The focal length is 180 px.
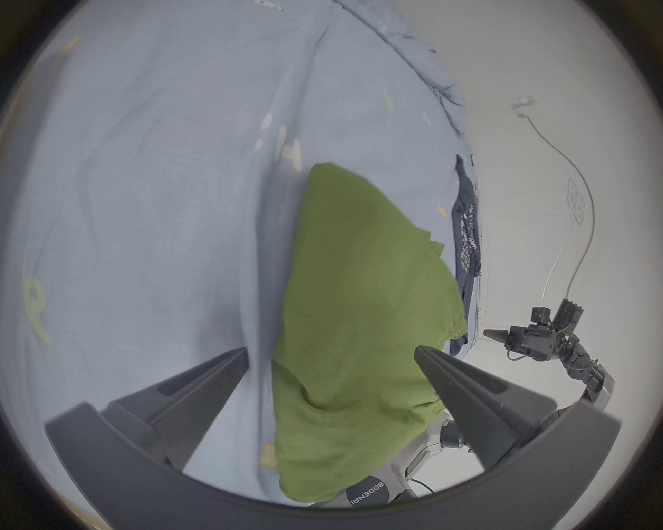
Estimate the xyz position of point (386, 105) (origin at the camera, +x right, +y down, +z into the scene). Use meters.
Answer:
(0.083, -0.241, 0.204)

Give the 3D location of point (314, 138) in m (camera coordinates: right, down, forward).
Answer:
(-0.014, -0.105, 0.128)

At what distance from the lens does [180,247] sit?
0.08 metres

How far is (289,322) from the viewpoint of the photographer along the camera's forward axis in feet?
0.32

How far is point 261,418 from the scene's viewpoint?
102 mm

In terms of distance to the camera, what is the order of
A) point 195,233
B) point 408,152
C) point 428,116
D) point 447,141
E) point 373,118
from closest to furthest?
point 195,233 < point 373,118 < point 408,152 < point 428,116 < point 447,141

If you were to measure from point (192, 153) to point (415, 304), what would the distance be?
0.21m

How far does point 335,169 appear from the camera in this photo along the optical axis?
11.1 centimetres

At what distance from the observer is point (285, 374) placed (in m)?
0.10

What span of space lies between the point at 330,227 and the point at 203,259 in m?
0.08

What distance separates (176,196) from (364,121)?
0.20 meters

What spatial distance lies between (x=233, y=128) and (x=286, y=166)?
4.4 cm

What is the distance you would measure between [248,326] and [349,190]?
10.9cm

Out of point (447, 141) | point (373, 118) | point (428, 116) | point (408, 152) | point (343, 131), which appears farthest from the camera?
point (447, 141)

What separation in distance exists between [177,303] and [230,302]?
0.03 m

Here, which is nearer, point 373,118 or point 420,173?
point 373,118

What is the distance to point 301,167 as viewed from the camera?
12.2 cm

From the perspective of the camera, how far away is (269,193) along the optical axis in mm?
107

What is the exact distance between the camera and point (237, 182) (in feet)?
0.31

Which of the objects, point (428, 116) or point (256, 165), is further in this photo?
point (428, 116)

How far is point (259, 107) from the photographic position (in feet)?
0.31

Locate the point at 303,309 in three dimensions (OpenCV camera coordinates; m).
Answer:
(-0.016, 0.026, 0.102)

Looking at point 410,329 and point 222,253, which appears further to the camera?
point 410,329
